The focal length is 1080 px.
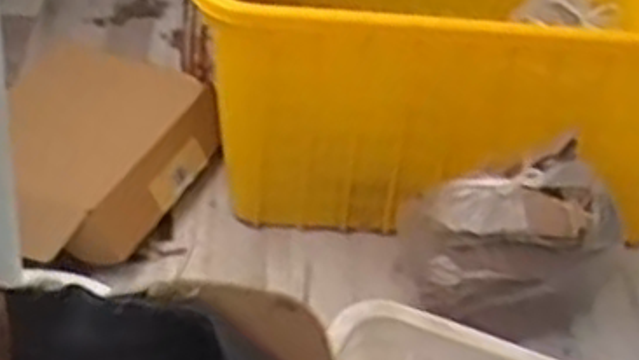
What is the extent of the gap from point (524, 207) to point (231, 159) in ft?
1.519

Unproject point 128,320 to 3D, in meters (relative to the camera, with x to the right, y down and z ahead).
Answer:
(-0.073, 0.054, 0.419)

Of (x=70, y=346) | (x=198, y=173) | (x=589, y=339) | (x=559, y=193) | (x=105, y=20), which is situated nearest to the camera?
(x=70, y=346)

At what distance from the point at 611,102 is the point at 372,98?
0.310 m

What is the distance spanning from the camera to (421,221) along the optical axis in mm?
1339

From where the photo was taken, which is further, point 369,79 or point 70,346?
point 369,79

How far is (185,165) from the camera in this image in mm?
1624

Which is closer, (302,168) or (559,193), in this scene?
(559,193)

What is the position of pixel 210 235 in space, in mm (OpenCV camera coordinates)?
(-159, 80, 1594)

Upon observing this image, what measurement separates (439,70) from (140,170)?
0.457 m

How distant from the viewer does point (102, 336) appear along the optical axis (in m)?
0.425

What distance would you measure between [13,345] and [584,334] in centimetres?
111.7

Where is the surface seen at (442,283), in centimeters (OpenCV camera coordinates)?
(15.5, 13.0, 134.7)

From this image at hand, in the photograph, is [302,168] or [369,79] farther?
[302,168]

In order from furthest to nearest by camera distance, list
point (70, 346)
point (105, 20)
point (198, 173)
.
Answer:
point (105, 20) → point (198, 173) → point (70, 346)

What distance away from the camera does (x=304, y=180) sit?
1537 mm

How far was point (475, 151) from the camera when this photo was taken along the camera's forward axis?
4.792 ft

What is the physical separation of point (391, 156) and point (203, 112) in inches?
13.26

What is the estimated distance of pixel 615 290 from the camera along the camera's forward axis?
1.491 m

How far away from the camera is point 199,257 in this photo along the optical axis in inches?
60.83

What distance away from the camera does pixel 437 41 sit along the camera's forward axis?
1303 mm

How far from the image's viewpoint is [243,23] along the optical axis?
52.09 inches

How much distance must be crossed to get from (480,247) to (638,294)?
13.14 inches
